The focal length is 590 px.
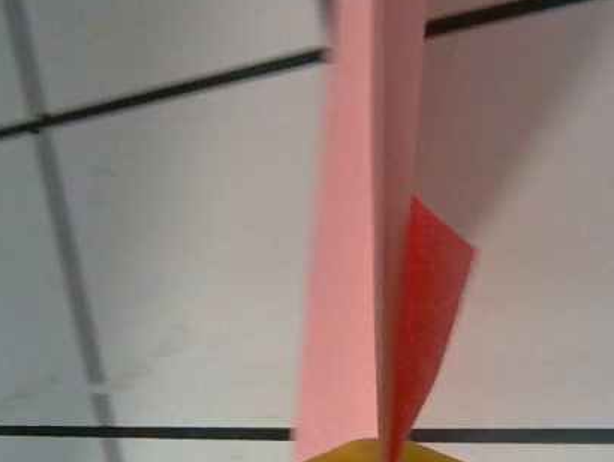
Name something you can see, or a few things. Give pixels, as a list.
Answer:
- folded pink paper [372,221]

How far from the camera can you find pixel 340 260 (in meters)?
0.15

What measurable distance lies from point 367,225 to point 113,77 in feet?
0.28

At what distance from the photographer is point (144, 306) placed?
185 millimetres

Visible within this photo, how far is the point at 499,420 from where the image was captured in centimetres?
14.2

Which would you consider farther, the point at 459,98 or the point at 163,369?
the point at 163,369

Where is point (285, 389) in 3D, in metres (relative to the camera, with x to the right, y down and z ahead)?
(-0.006, 0.045, 0.167)

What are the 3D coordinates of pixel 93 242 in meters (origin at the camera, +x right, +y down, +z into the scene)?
(-0.065, 0.004, 0.189)

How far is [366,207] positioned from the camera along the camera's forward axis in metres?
0.15

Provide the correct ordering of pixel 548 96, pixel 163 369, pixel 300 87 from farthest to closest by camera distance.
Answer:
pixel 163 369
pixel 300 87
pixel 548 96

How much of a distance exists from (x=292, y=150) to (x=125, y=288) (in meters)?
0.07

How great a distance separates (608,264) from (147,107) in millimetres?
129

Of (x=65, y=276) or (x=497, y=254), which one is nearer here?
(x=497, y=254)

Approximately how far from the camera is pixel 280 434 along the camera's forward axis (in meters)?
0.17

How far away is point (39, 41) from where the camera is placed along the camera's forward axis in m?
0.19

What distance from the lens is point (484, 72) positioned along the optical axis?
132mm

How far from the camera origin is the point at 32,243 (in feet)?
0.66

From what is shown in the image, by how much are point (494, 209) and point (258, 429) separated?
0.09 m
